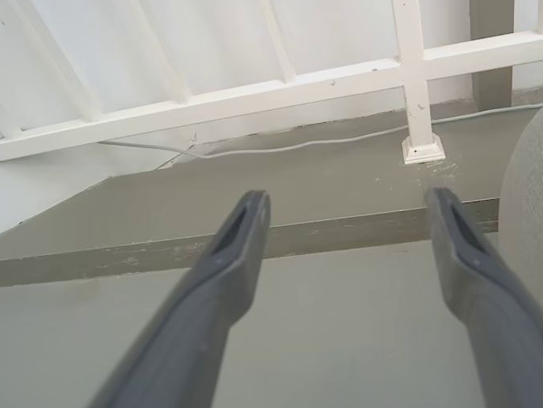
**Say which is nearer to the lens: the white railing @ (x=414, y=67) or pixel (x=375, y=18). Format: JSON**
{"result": "white railing @ (x=414, y=67)"}

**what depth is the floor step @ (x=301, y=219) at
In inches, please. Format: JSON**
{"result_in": 26.0}

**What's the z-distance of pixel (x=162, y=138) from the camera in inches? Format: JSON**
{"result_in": 37.7}

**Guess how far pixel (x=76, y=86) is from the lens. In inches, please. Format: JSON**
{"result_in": 29.5}

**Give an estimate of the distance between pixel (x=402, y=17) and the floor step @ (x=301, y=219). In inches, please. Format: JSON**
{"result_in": 13.9}

